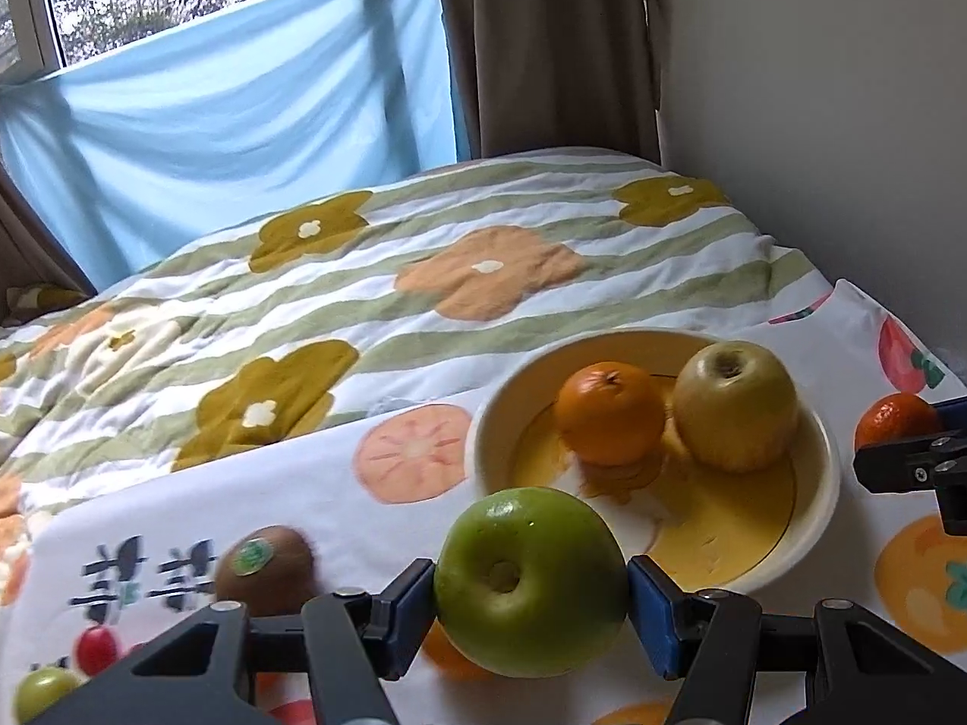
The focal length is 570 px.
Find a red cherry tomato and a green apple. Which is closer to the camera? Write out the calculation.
Red cherry tomato: pixel (97, 649), depth ≈ 23.7 cm
Green apple: pixel (530, 581), depth ≈ 12.5 cm
Comparison: 12.5 < 23.7
Answer: green apple
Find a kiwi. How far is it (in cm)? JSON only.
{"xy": [266, 569], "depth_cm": 25.5}
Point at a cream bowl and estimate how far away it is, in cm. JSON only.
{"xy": [828, 482], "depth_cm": 26.1}
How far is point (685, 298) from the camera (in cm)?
74.6
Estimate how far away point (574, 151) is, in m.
1.248
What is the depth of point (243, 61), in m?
1.063
